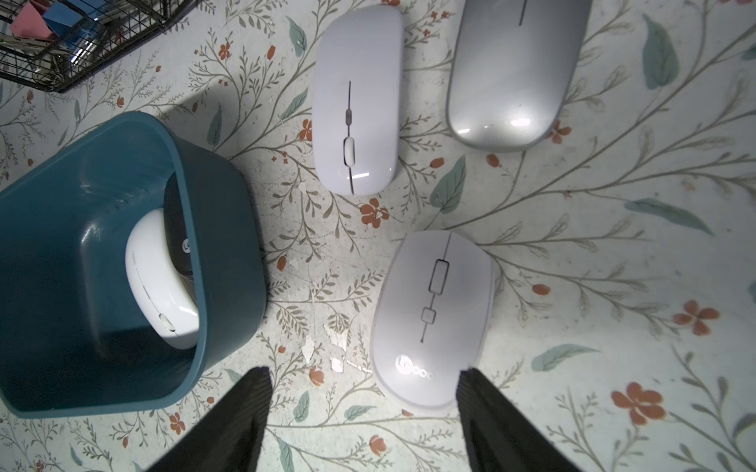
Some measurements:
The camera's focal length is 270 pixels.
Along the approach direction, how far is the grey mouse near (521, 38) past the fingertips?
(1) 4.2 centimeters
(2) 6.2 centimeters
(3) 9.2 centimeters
3
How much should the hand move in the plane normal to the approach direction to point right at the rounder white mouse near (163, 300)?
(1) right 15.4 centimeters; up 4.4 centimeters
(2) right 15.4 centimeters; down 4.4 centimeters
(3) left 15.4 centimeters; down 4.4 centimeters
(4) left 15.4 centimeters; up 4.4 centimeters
3
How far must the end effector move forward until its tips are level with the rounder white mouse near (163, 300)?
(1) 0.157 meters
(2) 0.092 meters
2
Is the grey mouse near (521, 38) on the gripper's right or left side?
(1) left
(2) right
2
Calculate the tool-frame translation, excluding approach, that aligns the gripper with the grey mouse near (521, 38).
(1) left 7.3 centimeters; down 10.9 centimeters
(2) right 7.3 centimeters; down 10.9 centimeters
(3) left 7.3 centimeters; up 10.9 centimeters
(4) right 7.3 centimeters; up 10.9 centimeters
4
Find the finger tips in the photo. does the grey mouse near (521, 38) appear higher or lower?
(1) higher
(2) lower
1
